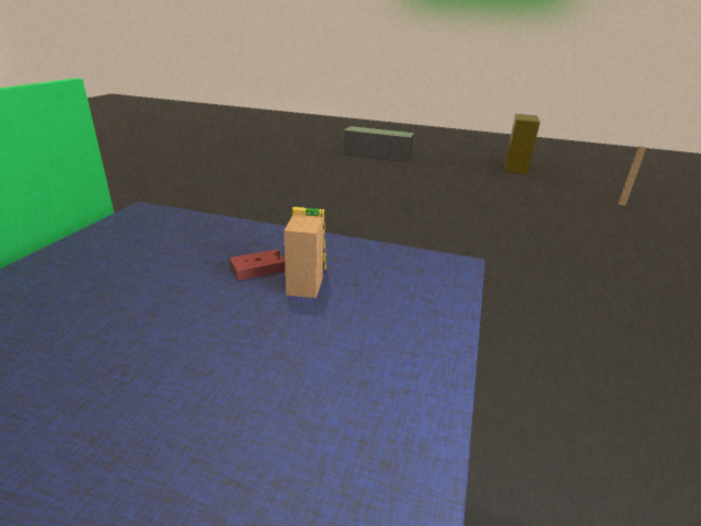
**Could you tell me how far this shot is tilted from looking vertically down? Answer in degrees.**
61

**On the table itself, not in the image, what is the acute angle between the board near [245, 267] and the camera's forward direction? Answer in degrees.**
62

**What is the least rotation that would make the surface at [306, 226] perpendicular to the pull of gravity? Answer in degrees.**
0

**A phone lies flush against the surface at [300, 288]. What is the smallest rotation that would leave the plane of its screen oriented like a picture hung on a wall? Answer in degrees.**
0

